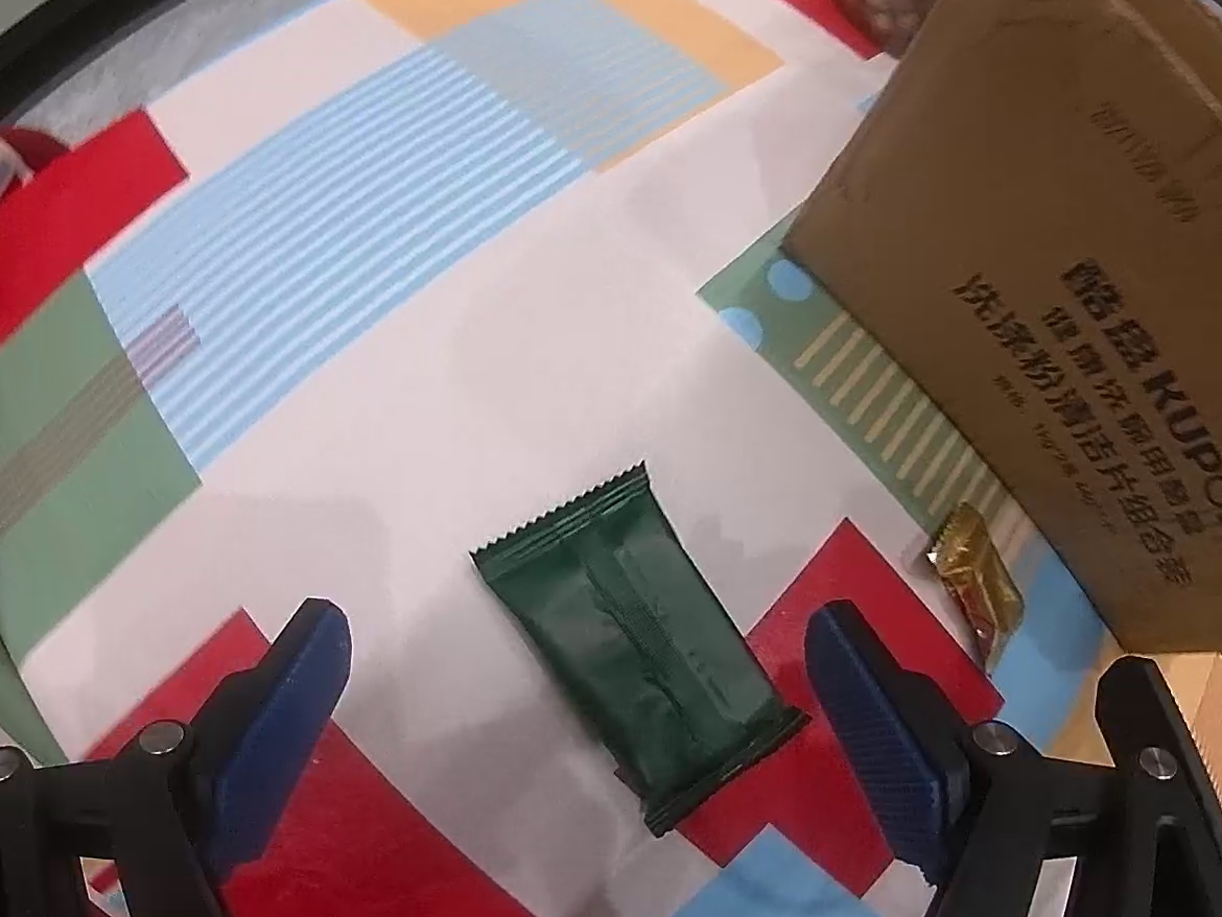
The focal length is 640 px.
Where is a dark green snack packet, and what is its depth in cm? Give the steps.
Position in the image: (638, 643)
Edge pixels: (564, 696), (718, 599)
Span in the image = √((718 - 564)² + (696 - 599)²) = 182 px
Real span ≈ 5.0 cm
Depth = focal length · real span / span in the image = 640 · 5.0 / 182 = 17.6 cm
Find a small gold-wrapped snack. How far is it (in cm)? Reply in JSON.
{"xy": [978, 586], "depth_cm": 17.5}
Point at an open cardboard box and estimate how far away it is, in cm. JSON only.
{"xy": [1108, 309], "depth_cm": 12.2}
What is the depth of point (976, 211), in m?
0.14
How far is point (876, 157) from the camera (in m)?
0.15
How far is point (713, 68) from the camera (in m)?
0.25
